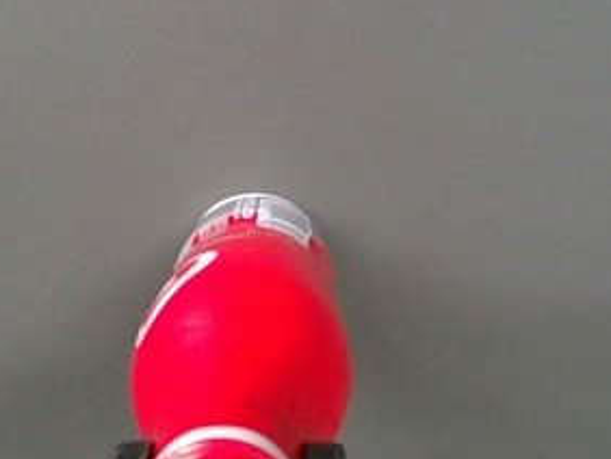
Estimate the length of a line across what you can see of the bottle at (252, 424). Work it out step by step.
True size ~ 4.0 cm
Opposite edges: (138, 418), (337, 430)
Apparent size = sqrt((337 - 138)**2 + (430 - 418)**2) = 199 px
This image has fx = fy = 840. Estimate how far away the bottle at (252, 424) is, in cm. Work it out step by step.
Distance from the camera = focal length * true size / apparent size = 840 * 4.0 / 199 = 16.9 cm
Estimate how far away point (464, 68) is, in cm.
29.0
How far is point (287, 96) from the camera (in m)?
0.290
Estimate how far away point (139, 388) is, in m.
0.169
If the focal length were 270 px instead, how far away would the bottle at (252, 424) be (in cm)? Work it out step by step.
Distance from the camera = focal length * true size / apparent size = 270 * 4.0 / 199 = 5.4 cm
